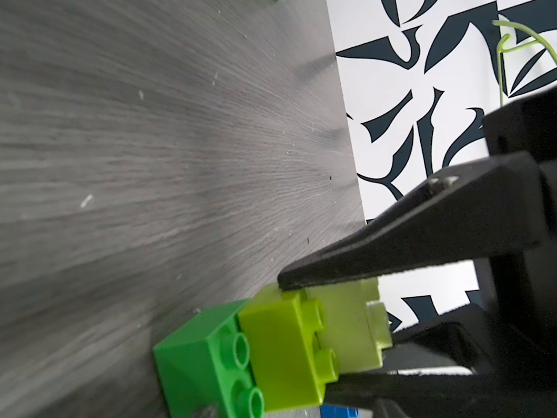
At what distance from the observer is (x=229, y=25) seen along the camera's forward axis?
6.97 inches

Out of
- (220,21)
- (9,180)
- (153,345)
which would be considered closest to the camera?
(9,180)

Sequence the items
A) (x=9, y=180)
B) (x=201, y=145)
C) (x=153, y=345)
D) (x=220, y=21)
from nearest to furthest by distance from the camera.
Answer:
(x=9, y=180) < (x=153, y=345) < (x=201, y=145) < (x=220, y=21)

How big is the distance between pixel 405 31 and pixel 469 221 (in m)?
0.69

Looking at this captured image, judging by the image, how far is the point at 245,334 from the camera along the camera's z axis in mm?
105

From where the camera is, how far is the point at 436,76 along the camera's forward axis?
2.168ft

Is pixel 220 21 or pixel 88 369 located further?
pixel 220 21

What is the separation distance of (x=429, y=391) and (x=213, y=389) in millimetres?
60

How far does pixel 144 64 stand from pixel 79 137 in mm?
37

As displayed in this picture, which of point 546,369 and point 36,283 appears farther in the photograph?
point 546,369

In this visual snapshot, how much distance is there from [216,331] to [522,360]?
3.56 inches

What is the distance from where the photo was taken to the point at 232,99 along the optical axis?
0.17 meters

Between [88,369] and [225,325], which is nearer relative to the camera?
[88,369]

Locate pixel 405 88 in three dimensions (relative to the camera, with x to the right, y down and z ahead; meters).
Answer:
(0.244, -0.214, 0.677)

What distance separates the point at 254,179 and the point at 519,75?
0.66 metres

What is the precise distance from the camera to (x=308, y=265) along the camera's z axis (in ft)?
0.36

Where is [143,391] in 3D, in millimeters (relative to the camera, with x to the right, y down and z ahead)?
(-34, 43, 88)

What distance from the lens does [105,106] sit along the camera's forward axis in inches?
3.53

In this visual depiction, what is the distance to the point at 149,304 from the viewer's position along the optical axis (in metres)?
0.09

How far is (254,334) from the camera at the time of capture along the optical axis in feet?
0.34

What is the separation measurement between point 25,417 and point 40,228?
32 millimetres

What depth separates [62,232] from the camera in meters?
0.07

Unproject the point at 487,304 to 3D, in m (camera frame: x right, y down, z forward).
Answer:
(0.085, 0.036, 0.139)
